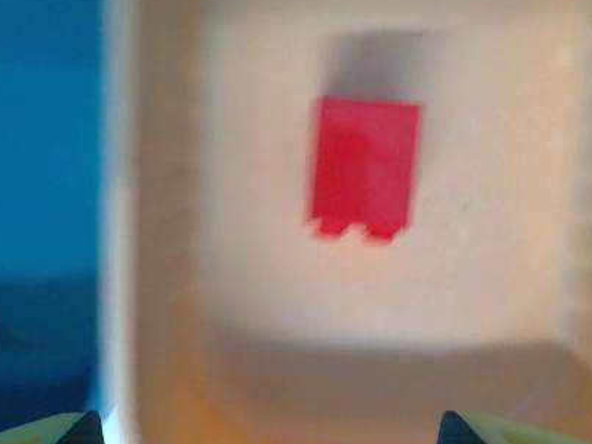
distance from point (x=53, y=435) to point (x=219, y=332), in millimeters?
142 millimeters
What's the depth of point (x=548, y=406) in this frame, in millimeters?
215 millimeters
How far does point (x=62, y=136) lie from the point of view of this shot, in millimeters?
211 millimeters
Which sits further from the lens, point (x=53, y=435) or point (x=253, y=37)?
Point (x=253, y=37)
